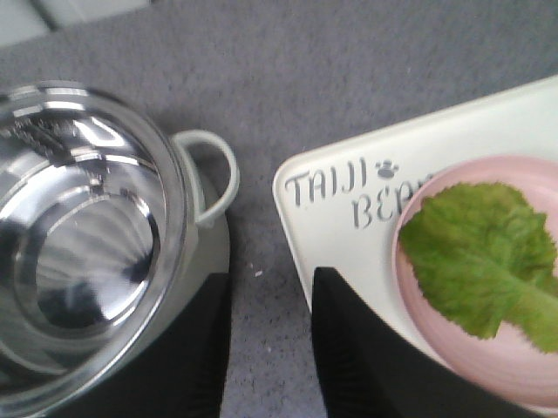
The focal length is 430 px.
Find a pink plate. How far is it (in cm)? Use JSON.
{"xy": [504, 365], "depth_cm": 33.1}
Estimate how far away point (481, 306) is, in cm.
33.6
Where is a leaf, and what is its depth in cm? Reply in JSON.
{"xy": [479, 247], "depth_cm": 34.6}
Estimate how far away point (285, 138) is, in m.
0.433
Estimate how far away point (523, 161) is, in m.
0.371
